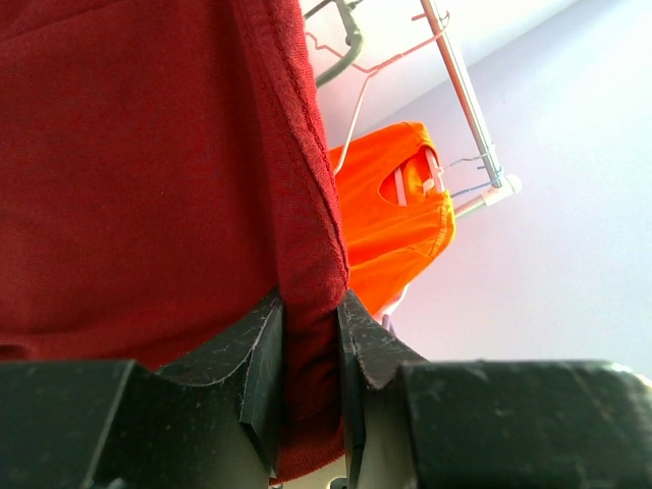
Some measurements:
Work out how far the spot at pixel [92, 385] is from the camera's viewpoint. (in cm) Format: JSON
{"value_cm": 3.3}

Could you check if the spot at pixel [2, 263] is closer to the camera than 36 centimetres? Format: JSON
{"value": true}

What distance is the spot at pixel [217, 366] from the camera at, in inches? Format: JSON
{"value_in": 2.9}

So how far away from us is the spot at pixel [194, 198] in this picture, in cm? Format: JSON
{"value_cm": 14.5}

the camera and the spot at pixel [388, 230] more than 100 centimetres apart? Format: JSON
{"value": false}

